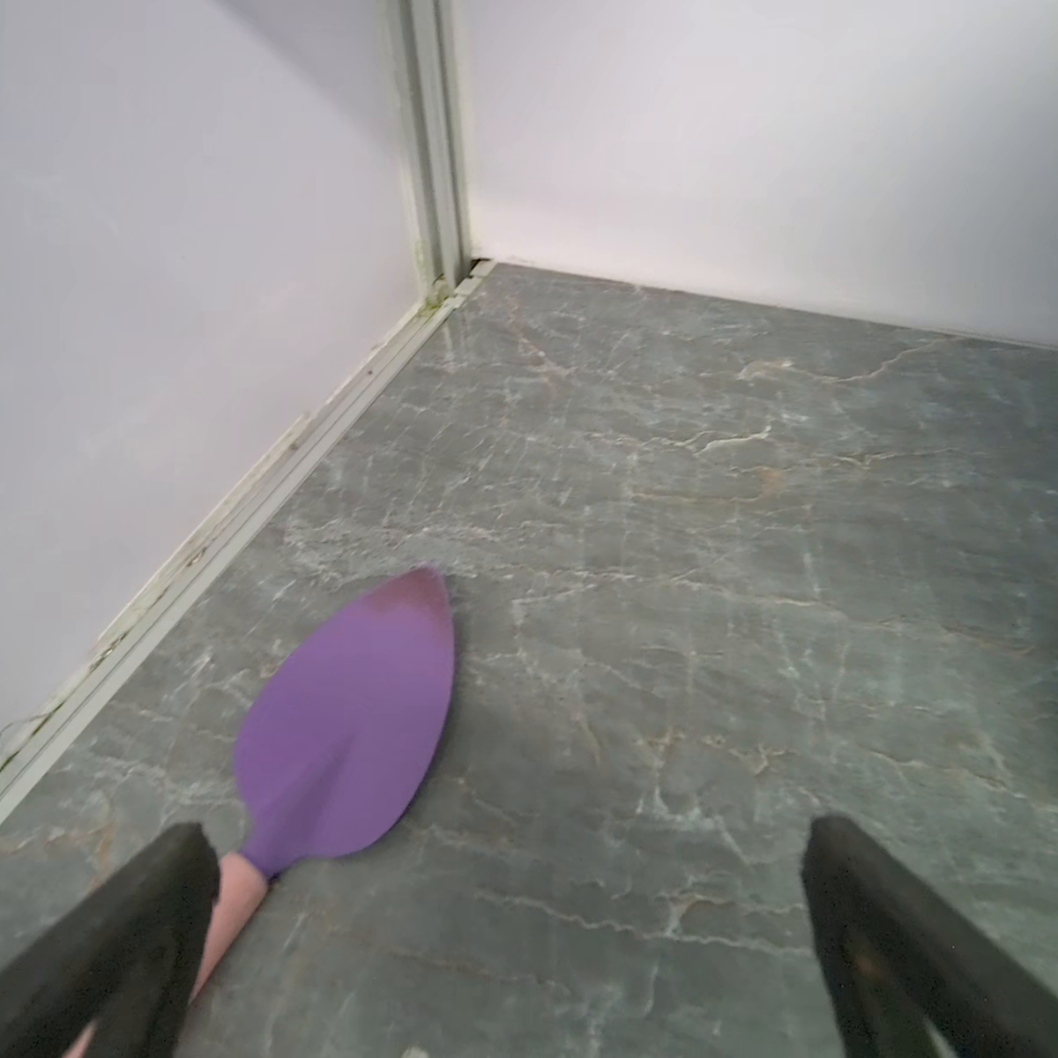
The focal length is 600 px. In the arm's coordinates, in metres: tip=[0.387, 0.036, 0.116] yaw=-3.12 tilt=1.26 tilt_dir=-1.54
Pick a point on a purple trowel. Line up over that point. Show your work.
Purple trowel: pixel (340, 729)
Going straight down, the gripper lands at: (509, 997)
Offset right in the image ≈ -0.057 m
Offset up in the image ≈ 0.072 m
Image right, in the arm's axes = (cos(yaw), sin(yaw)) = (cos(-3.12), sin(-3.12)) = (-1.000, -0.022)
Image up, in the arm's axes = (-sin(yaw), cos(yaw)) = (0.022, -1.000)
Move = offset right * image right + offset up * image up = -0.057 * (-1.000, -0.022) + 0.072 * (0.022, -1.000) = (0.059, -0.071) m
Target = tip + move = (0.387, 0.036) + (0.059, -0.071) = (0.446, -0.035) m
Distance to move = sqrt(0.059^2 + (-0.071)^2) = 0.092 m
Lined up to begin with (within 0.02 m)? 0.092 >= 0.02, so no
